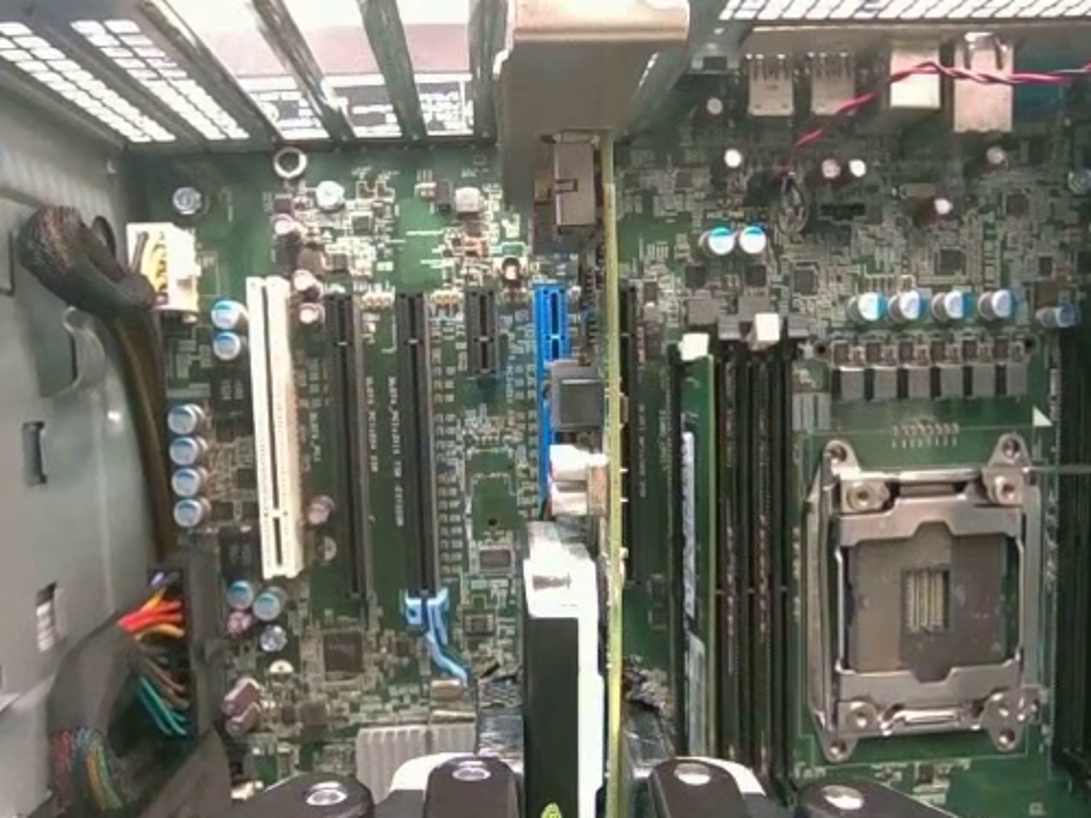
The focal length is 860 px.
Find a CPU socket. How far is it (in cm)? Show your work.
Location: (921, 561)
Endpoints: (919, 469), (929, 732)
Span in the image = √((929 - 919)² + (732 - 469)²) = 263 px
Real span ≈ 8.4 cm
Distance = focal length × real span / span in the image = 860 × 8.4 / 263 = 27.5 cm
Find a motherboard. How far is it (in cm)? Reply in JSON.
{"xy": [902, 339], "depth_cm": 26.3}
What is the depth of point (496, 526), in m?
0.263
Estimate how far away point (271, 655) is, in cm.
26.3
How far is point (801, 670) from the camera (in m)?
0.268
